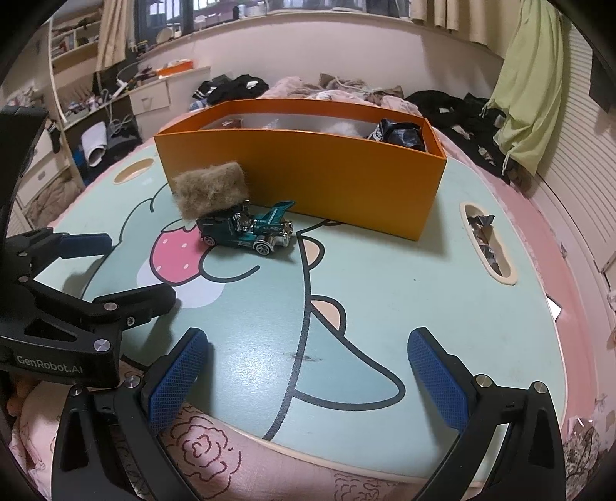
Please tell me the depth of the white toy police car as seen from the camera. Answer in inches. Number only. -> not found
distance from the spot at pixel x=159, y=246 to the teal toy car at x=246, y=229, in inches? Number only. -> 3.1
